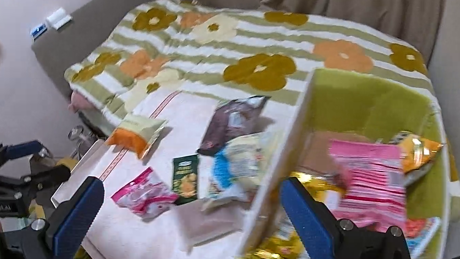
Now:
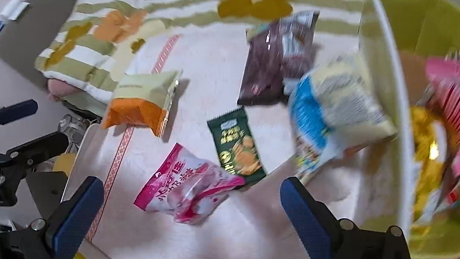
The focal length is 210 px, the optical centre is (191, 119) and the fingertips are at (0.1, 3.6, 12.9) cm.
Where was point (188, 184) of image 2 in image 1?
[145, 191]
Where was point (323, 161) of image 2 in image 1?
[224, 196]
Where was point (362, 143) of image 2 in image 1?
[248, 190]
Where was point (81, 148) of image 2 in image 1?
[85, 156]
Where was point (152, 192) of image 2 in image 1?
[124, 193]
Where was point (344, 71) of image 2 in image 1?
[248, 142]
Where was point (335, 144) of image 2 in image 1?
[240, 189]
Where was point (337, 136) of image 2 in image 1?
[237, 183]
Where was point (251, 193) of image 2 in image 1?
[182, 208]
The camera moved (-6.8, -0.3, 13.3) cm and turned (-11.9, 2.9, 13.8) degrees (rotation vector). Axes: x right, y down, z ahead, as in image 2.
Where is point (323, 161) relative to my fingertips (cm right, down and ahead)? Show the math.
In image 1: (224, 196)
Lens distortion: too large to triangulate
Depth by eye ≈ 15.6 cm
Right of the camera ≈ 11.6 cm
Down from the camera ≈ 3.7 cm
From the fingertips = (right, down, depth) - fingertips = (11.6, 3.7, 15.6) - (0.1, 3.6, 12.9) = (11.5, 0.1, 2.7) cm
If I closed now, would that point be between the fingertips? no
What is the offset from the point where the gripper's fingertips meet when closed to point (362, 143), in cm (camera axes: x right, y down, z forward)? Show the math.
In image 1: (248, 190)
Lens distortion: too large to triangulate
Depth by eye ≈ 12.8 cm
Right of the camera ≈ 14.0 cm
Down from the camera ≈ 2.0 cm
From the fingertips = (right, down, depth) - fingertips = (14.0, 2.0, 12.8) - (0.1, 3.6, 12.9) = (13.9, -1.6, -0.1) cm
If I closed now, would that point be between the fingertips? no
